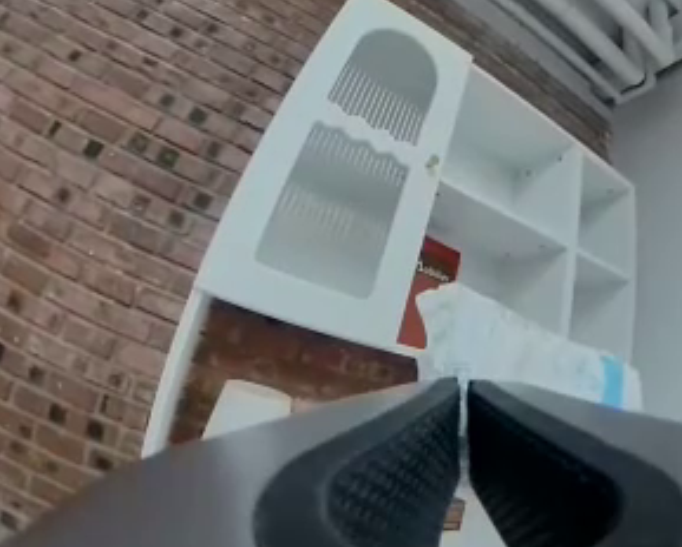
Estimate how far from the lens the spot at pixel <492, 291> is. 923 mm.
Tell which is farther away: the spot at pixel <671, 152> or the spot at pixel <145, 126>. The spot at pixel <671, 152>.
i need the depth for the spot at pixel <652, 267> 1018 mm.
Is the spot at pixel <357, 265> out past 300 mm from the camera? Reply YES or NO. YES.
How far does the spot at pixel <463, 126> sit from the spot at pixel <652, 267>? 945 mm.
